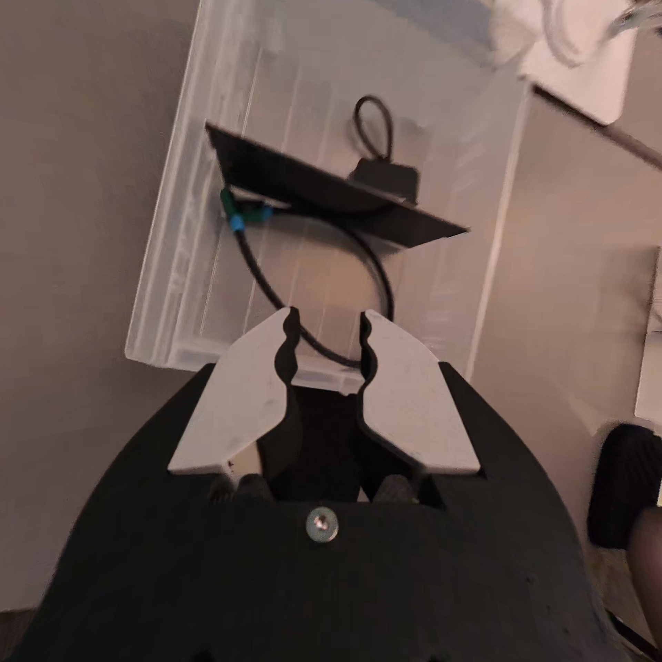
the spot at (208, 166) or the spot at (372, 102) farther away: spot at (372, 102)
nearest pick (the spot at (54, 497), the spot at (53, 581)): spot at (53, 581)
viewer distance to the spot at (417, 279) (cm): 27.0
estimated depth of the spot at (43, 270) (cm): 20.3
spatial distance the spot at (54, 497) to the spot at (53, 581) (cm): 24.8
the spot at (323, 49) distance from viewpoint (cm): 23.8
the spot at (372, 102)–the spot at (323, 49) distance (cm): 6.0
